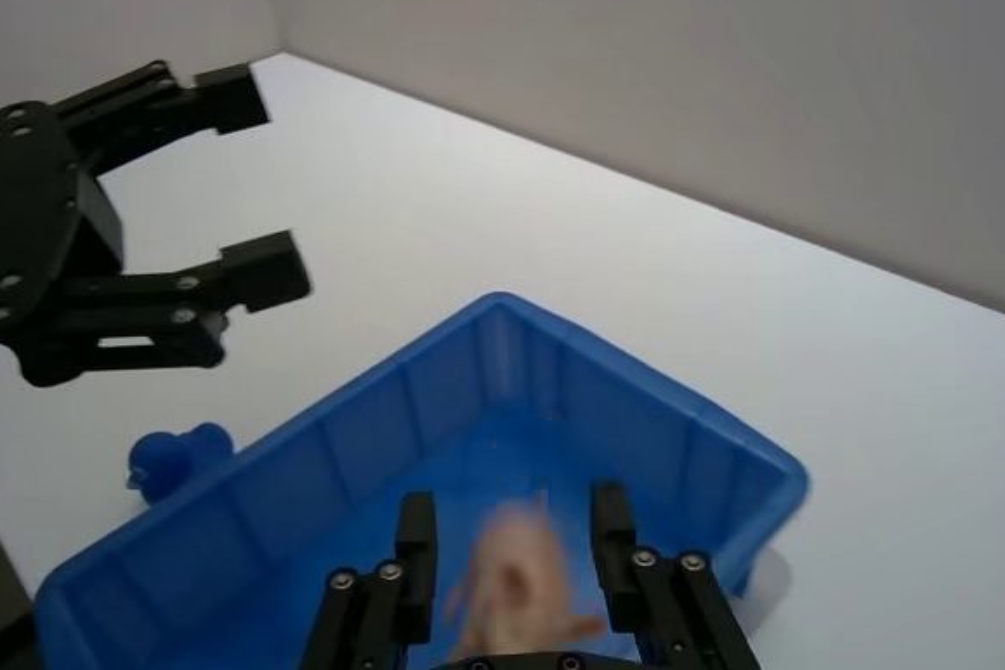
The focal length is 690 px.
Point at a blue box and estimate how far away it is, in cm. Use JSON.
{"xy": [174, 627], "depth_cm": 29.3}
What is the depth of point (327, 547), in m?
0.327
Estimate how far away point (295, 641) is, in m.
0.296
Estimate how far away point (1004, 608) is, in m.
0.288
